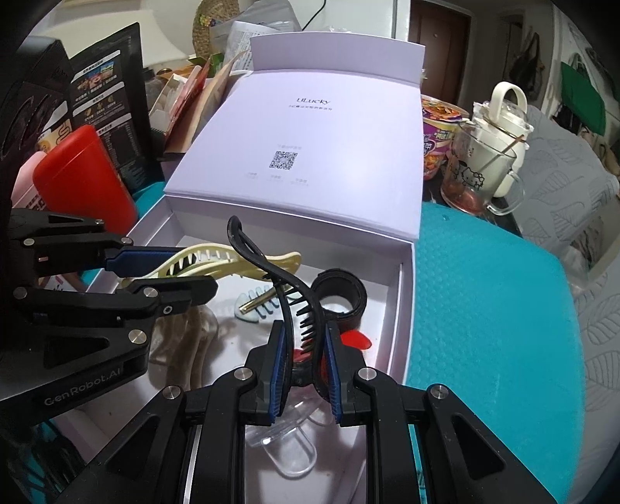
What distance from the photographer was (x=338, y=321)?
5.82 inches

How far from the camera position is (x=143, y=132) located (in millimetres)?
227

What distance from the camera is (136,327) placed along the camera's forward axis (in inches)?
2.79

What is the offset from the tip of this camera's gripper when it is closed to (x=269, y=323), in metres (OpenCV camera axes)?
(-0.027, 0.008, 0.044)

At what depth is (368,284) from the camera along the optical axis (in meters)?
0.191

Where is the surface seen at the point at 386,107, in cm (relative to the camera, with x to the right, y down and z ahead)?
(8.1, -15.5, 18.8)

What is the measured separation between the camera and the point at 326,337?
10.2cm

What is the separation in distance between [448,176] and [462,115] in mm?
111

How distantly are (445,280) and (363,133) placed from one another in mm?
148

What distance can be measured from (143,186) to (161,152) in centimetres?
5.7

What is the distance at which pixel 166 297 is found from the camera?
3.82 inches

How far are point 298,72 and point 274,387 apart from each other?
1.047 feet

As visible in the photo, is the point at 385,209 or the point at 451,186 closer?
the point at 385,209

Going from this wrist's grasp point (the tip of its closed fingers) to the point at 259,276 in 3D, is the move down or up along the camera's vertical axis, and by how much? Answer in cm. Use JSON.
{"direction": "up", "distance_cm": 2.9}

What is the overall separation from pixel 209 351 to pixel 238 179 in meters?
0.135

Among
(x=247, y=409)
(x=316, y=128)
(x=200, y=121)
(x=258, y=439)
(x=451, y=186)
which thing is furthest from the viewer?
(x=451, y=186)

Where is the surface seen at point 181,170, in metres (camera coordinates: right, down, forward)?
(-0.117, -0.090, 0.194)

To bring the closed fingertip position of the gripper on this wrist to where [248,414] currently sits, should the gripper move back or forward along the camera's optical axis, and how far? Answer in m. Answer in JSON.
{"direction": "back", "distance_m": 0.065}

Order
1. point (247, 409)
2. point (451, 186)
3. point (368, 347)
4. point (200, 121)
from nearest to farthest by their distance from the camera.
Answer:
point (247, 409) < point (368, 347) < point (200, 121) < point (451, 186)

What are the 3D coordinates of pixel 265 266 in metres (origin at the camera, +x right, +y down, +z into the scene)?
(-0.019, 0.001, 0.113)

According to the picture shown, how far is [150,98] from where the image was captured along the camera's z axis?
278mm

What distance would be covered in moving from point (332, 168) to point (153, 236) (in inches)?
6.66

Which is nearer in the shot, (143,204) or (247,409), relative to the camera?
(247,409)

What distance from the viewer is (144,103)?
20.2cm

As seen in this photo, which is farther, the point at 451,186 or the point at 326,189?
the point at 451,186

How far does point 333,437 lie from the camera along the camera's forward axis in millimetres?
122

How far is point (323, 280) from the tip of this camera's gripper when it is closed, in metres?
0.046
